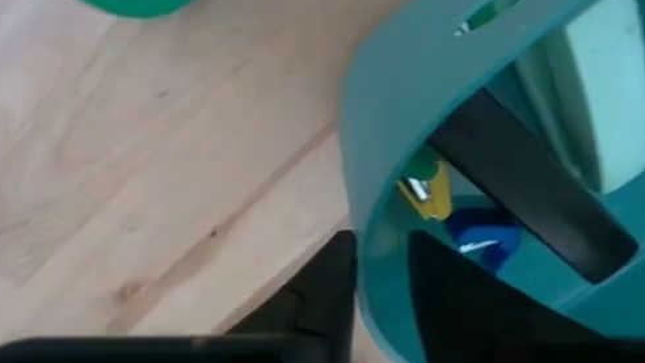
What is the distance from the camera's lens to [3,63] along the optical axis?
17.0 centimetres

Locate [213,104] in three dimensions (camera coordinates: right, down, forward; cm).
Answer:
(-4.9, -3.5, 19.1)

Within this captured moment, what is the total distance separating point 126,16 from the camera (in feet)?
0.524

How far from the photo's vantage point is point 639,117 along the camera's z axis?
18.3 centimetres

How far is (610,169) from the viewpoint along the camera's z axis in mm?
195

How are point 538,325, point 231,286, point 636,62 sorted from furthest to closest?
point 231,286
point 636,62
point 538,325

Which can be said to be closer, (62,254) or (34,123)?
(34,123)

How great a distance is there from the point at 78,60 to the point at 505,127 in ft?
0.576

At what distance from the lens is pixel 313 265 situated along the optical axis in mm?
86

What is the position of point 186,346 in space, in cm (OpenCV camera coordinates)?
(-1.1, 1.4, 3.7)

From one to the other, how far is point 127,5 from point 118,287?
147mm

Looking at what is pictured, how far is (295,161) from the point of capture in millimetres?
212

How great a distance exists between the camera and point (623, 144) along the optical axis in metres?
0.189

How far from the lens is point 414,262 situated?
95 mm

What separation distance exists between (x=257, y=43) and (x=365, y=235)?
118 millimetres

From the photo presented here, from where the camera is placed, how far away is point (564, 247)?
188 mm

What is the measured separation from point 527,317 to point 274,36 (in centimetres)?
15.3

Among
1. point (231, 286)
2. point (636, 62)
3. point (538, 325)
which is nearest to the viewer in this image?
point (538, 325)

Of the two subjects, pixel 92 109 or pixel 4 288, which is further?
pixel 4 288

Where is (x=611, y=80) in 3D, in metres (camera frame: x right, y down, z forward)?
(0.122, -0.043, 0.172)

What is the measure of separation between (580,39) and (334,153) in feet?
0.381

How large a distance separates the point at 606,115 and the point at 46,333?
30.3 centimetres

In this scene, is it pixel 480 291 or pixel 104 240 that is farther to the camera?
pixel 104 240
